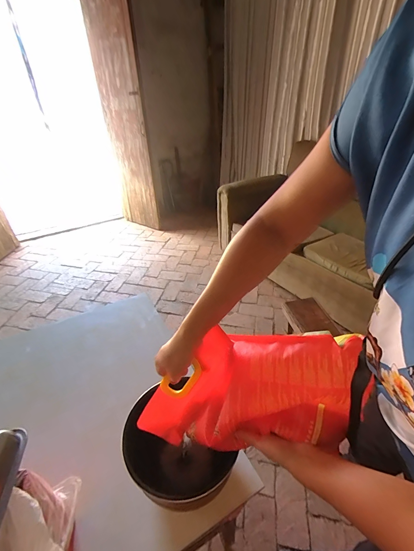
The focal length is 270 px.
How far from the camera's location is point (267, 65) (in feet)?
7.647

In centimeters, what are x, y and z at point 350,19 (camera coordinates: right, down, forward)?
(92.1, -165.2, 174.0)

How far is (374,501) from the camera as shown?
29.8 cm

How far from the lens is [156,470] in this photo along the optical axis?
0.601 meters

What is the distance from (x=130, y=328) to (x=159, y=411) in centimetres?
53.8

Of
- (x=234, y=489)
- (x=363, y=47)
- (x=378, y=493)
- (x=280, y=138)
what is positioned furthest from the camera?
(x=280, y=138)

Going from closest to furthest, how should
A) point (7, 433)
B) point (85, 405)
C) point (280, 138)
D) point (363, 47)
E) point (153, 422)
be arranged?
point (7, 433)
point (153, 422)
point (85, 405)
point (363, 47)
point (280, 138)

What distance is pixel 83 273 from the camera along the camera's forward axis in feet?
7.928

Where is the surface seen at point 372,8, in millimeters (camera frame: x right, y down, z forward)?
(1009, -1629, 1645)

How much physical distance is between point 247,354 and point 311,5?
2578 millimetres

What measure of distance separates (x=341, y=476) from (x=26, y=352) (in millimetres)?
974

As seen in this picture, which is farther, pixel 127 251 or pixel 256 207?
pixel 127 251

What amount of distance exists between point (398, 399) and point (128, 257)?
2509 mm

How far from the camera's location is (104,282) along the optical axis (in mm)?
2284

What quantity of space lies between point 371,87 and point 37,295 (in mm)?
2482

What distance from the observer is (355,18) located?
1.721 meters

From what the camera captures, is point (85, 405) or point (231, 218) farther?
point (231, 218)

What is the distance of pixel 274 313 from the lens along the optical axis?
185.4cm

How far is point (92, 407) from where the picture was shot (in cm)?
76.5

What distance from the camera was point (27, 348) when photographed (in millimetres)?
933

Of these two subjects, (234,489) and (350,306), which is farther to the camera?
(350,306)

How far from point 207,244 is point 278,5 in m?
1.982

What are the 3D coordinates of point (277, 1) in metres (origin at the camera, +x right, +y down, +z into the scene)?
(0.541, -2.093, 2.064)
